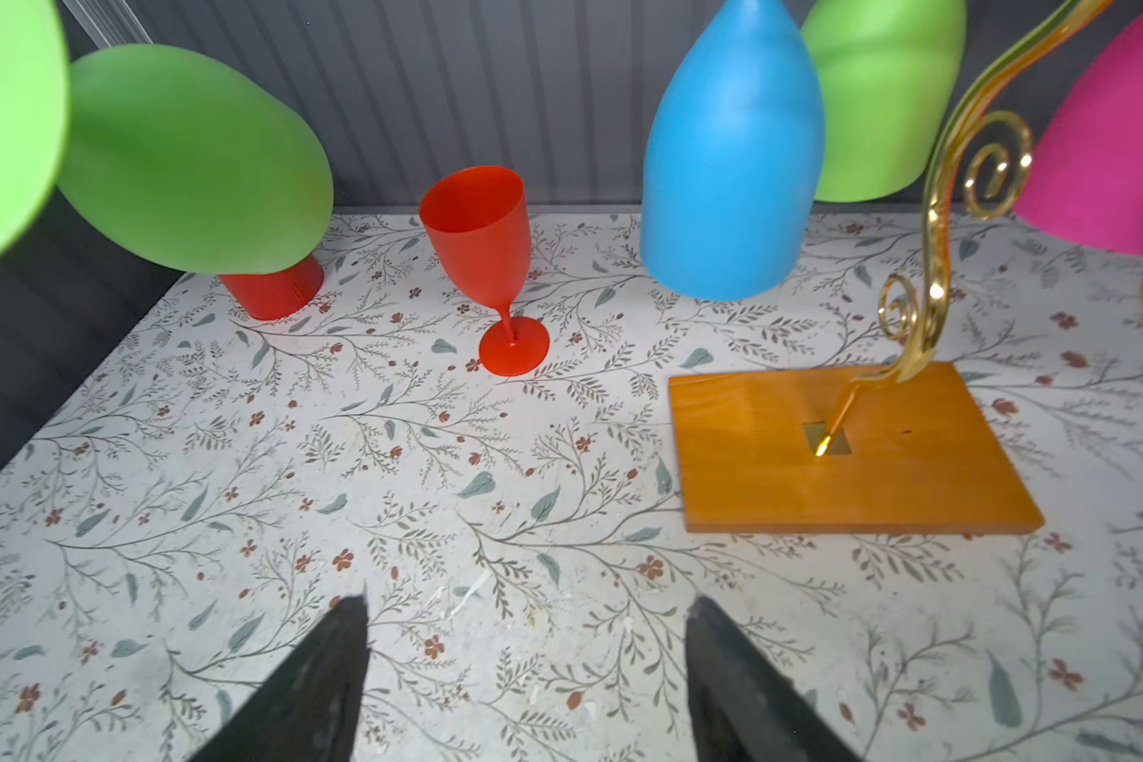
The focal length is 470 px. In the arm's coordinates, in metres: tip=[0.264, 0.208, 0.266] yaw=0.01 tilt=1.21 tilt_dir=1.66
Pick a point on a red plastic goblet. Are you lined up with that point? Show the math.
Red plastic goblet: pixel (479, 238)
Going straight down, the gripper lands at: (606, 744)
Offset right in the image ≈ -0.047 m
Offset up in the image ≈ 0.257 m
Image right, in the arm's axes = (cos(yaw), sin(yaw)) = (cos(0.01), sin(0.01)) = (1.000, 0.010)
Image up, in the arm's axes = (-sin(yaw), cos(yaw)) = (-0.010, 1.000)
Move = offset right * image right + offset up * image up = -0.047 * (1.000, 0.010) + 0.257 * (-0.010, 1.000) = (-0.050, 0.257) m
Target = tip + move = (0.264, 0.208) + (-0.050, 0.257) = (0.214, 0.465) m
Distance to move = sqrt((-0.050)^2 + 0.257^2) = 0.262 m
Lined up (within 0.02 m)? 0.262 >= 0.02, so no
